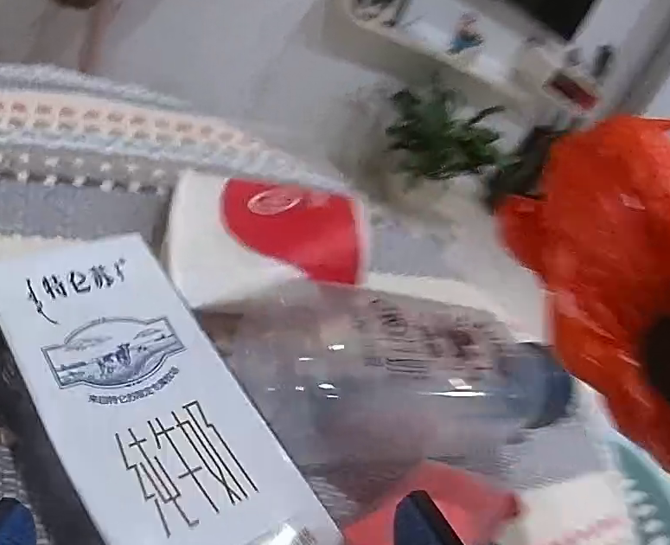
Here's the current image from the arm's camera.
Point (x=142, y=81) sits 1.6m from the camera.
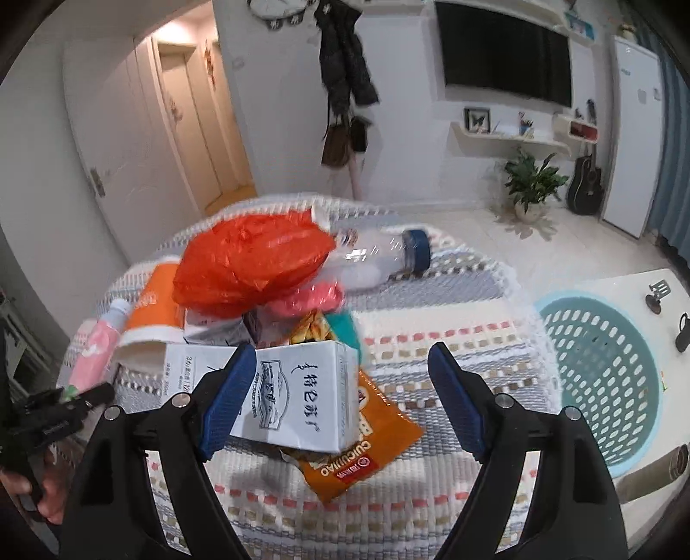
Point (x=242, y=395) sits 0.1m from the camera.
